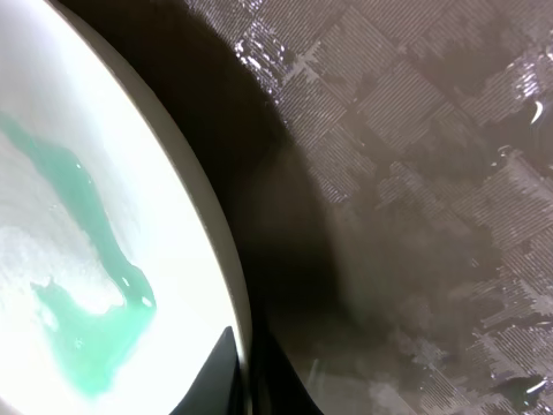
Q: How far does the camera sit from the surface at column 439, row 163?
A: Approx. 69 mm
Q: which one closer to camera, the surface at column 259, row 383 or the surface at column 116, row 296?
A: The surface at column 259, row 383
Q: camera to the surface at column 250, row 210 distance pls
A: Approx. 87 mm
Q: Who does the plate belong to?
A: I can't tell from the photo who owns the plate.
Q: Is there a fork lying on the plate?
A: No, there is no fork visible on the plate.
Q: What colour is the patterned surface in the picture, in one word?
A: Brown
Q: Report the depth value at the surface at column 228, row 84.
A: Approx. 79 mm
